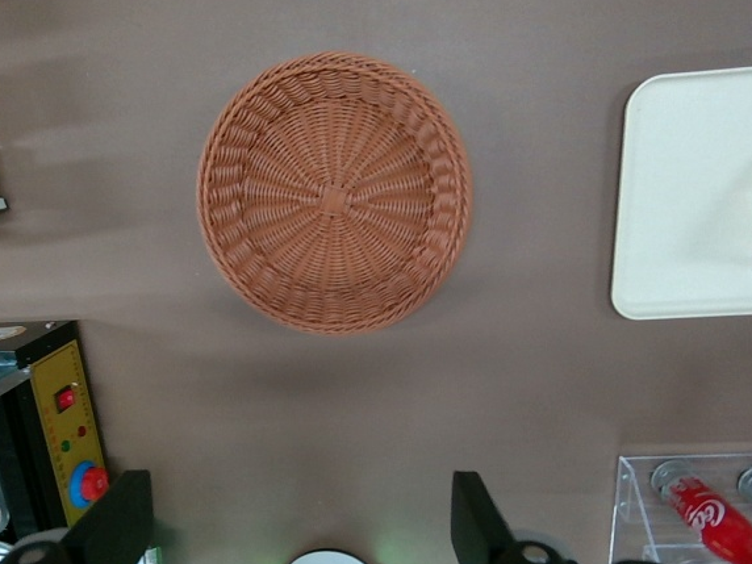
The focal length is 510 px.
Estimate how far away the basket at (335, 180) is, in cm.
52.8
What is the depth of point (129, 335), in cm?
66.2
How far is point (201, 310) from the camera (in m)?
0.645
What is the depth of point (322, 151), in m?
0.568
